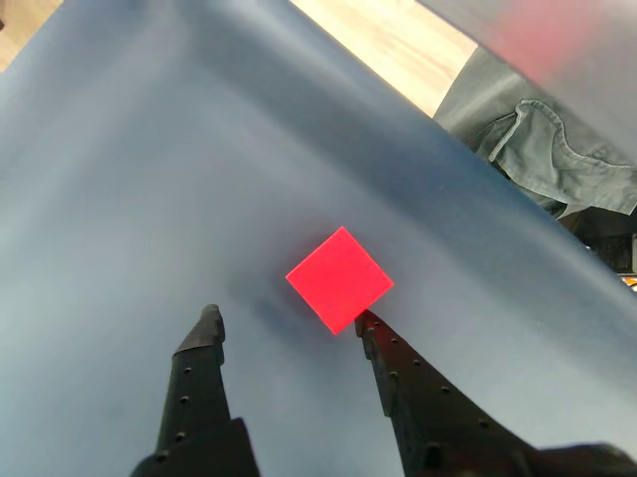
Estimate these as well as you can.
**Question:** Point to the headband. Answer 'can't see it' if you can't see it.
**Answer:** can't see it

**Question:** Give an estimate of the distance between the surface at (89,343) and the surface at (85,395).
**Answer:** 36 millimetres.

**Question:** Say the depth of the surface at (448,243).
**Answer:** 134 millimetres.

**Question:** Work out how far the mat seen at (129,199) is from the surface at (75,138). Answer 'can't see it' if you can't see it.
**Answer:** 50 millimetres.

